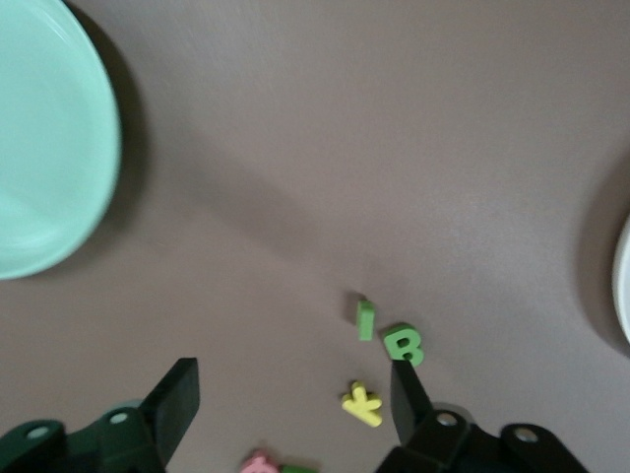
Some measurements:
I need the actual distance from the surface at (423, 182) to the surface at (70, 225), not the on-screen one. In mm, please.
238 millimetres

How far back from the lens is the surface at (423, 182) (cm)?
25.6 centimetres

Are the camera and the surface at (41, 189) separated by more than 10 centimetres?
yes

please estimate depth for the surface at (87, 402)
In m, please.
0.301 metres

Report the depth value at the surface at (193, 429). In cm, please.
30.4 centimetres

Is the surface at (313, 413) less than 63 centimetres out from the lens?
yes

